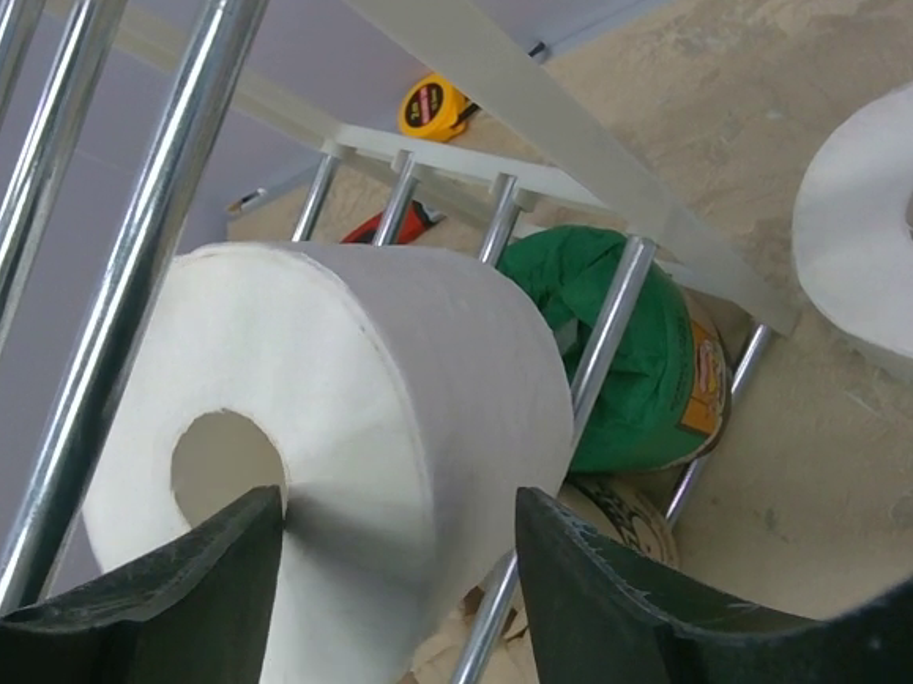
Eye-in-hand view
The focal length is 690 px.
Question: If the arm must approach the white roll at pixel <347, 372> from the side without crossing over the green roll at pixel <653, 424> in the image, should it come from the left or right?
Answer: Left

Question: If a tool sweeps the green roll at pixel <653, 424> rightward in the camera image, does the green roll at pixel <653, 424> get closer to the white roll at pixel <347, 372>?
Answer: No

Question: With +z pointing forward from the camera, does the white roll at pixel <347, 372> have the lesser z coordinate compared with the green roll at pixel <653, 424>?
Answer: Yes

